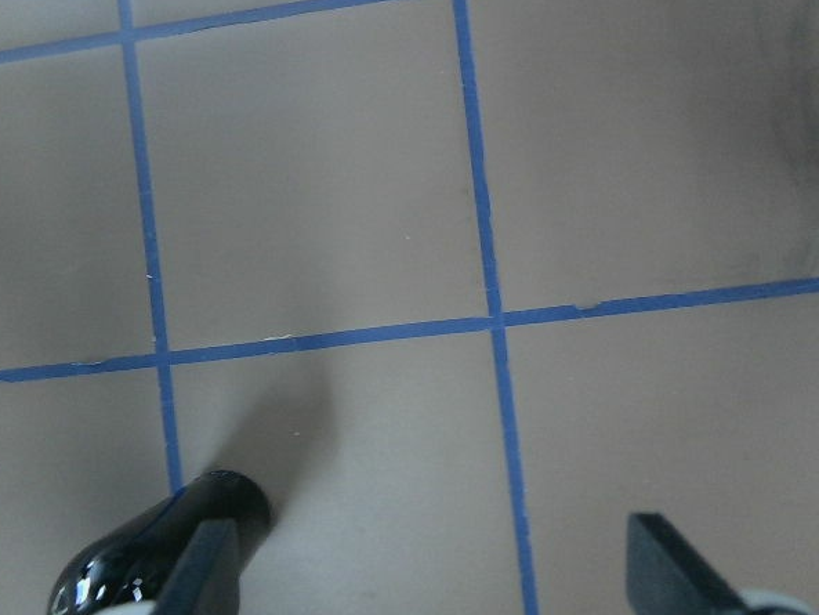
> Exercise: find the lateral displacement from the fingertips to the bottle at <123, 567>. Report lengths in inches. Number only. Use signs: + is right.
-5.4
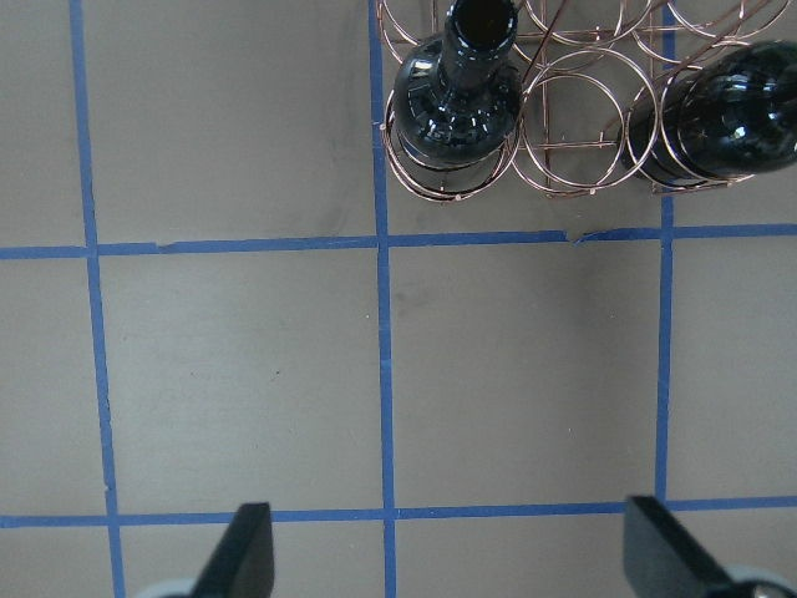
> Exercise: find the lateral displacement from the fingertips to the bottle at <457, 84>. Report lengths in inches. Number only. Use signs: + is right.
+0.5
